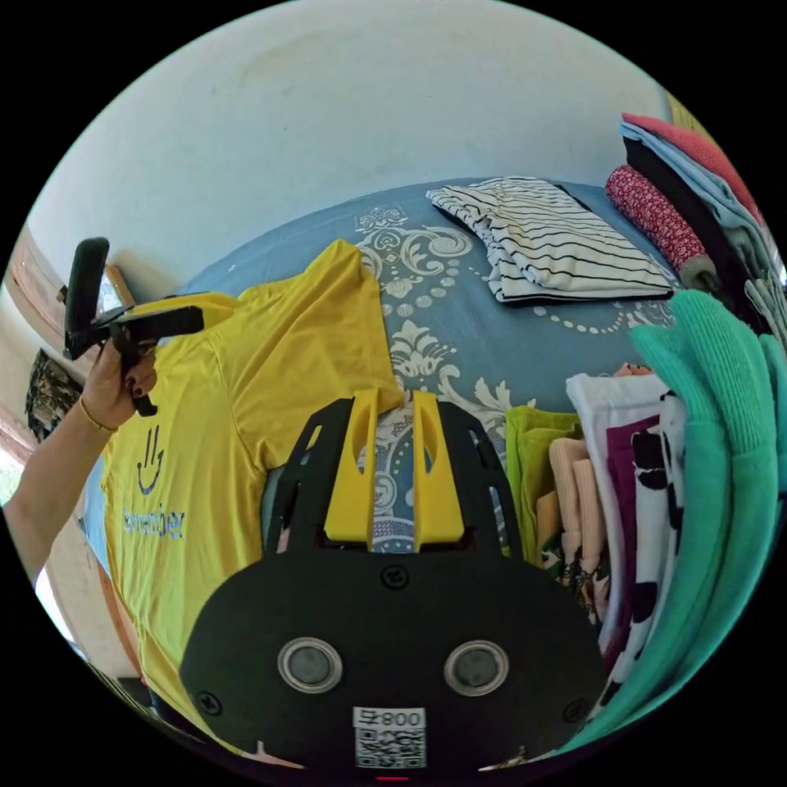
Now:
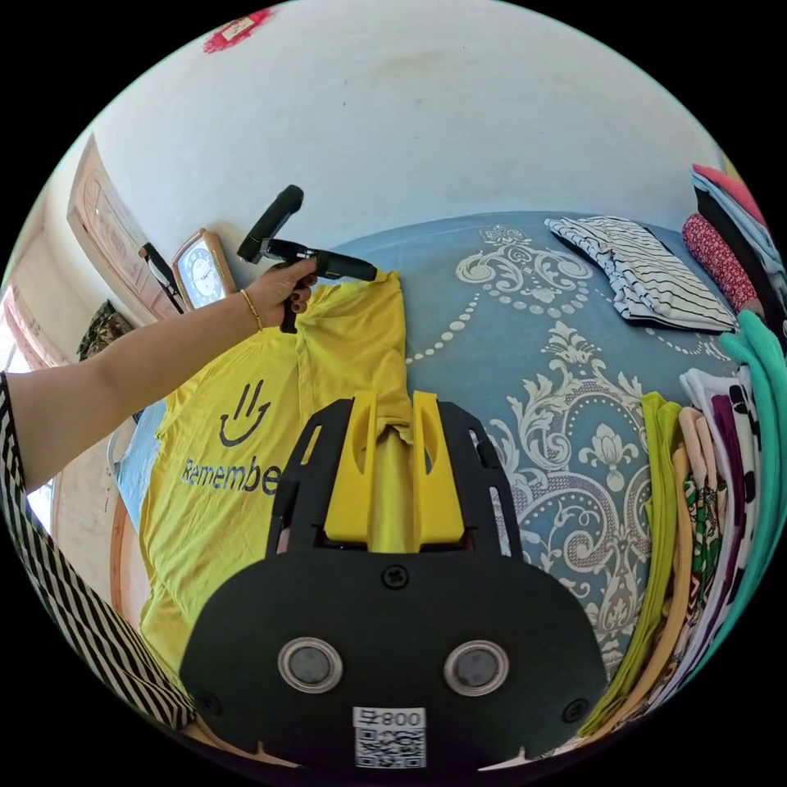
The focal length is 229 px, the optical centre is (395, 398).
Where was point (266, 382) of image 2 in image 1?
[161, 427]
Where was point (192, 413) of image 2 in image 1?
[119, 462]
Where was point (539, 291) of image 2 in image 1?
[394, 284]
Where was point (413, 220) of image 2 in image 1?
[295, 216]
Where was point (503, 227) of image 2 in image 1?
[382, 208]
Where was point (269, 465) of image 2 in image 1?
[169, 511]
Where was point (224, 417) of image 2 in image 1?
[139, 465]
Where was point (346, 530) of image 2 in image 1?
on the gripper
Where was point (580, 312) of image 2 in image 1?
[440, 303]
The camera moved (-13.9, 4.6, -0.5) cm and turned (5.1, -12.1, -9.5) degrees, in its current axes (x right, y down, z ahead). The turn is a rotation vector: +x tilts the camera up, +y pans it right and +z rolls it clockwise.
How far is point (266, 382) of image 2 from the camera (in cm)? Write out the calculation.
Match in image 1: (161, 427)
Lens distortion: too large to triangulate
Depth by eye ≈ 37.8 cm
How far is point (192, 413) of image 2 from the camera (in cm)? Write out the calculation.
Match in image 1: (119, 462)
Lens distortion: too large to triangulate
Depth by eye ≈ 43.9 cm
